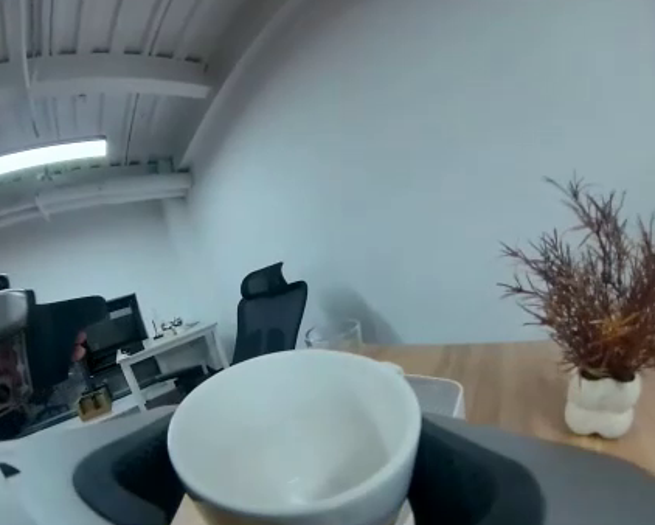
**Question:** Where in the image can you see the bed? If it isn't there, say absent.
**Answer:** absent

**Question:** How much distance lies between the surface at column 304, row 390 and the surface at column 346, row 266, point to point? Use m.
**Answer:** 1.22m

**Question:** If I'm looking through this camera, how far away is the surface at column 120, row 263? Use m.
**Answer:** 2.30m

